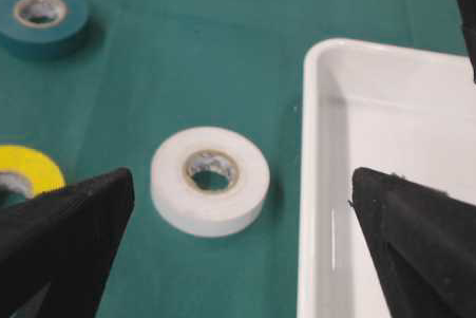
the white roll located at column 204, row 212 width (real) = 7.4 cm
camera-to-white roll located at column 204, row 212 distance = 41.8 cm
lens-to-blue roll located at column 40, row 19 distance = 52.1 cm
